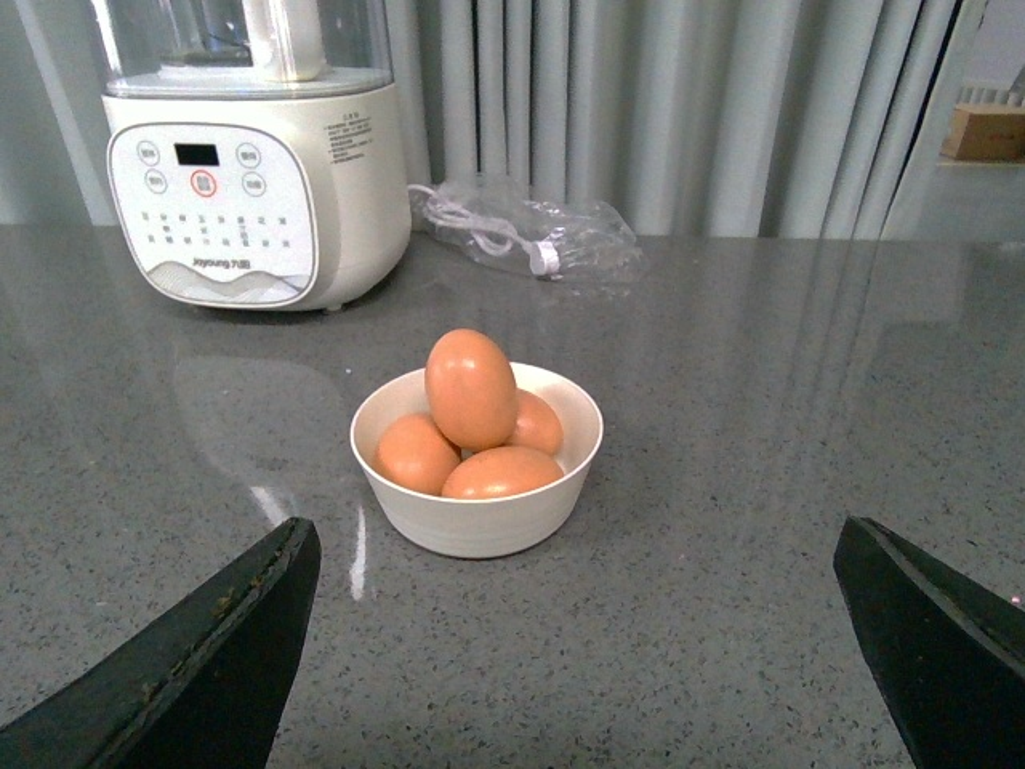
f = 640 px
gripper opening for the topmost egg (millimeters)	42
